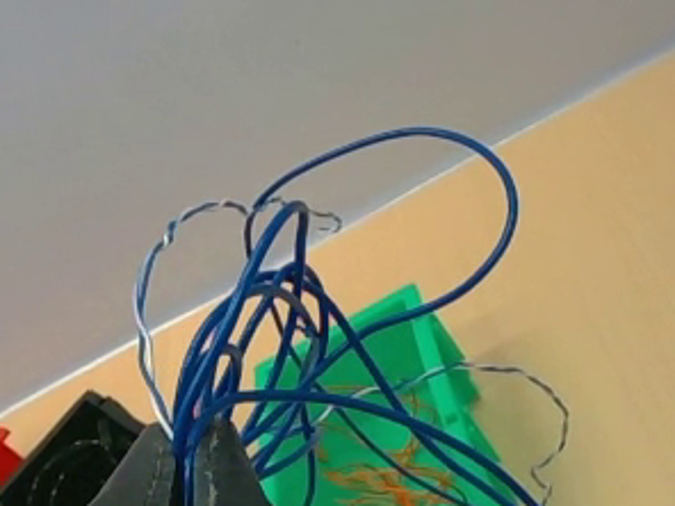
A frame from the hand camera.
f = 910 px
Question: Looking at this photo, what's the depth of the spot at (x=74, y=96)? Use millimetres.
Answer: Depth: 734 mm.

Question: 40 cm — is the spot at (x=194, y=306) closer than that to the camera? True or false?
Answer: false

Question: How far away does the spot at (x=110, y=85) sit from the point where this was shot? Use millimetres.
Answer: Approximately 731 mm.

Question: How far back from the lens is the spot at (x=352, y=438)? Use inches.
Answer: Roughly 23.2 in from the viewpoint.

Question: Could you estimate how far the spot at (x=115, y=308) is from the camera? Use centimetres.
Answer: Looks like 85.9 cm.

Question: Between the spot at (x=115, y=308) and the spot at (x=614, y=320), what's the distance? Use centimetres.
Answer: Looks like 48.2 cm.

